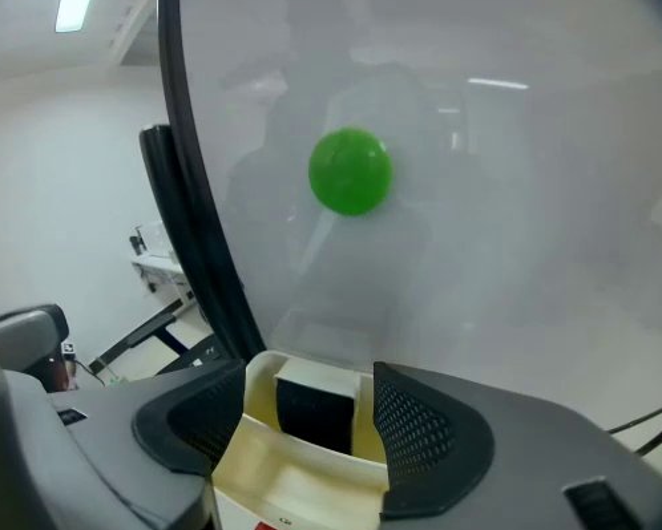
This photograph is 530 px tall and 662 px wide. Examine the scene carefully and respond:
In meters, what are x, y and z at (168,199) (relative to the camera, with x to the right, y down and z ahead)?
(-0.107, -0.043, 0.105)

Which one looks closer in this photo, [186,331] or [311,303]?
[311,303]

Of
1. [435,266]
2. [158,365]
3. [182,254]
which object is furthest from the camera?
[158,365]

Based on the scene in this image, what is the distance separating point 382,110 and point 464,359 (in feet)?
0.474

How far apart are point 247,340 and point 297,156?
0.153 m

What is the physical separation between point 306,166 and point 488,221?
86mm

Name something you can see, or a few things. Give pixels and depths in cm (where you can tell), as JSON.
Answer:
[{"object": "green magnet", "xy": [350, 170], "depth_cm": 7.8}, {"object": "cream whiteboard box", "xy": [299, 488]}, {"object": "black eraser", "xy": [314, 412]}]

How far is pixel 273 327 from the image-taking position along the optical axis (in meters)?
0.154

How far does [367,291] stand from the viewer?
111mm

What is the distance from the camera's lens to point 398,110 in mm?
67

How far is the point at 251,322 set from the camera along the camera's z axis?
0.518 ft

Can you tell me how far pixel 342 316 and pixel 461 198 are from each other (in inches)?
3.61

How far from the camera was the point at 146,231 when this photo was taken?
1.224m

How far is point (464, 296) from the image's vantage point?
0.094 m

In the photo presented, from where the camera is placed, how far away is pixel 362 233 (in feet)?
0.317

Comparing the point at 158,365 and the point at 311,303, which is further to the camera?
the point at 158,365

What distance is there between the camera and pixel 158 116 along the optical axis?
4.776 feet

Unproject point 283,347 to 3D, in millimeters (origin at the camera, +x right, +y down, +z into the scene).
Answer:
(-40, 71, 163)
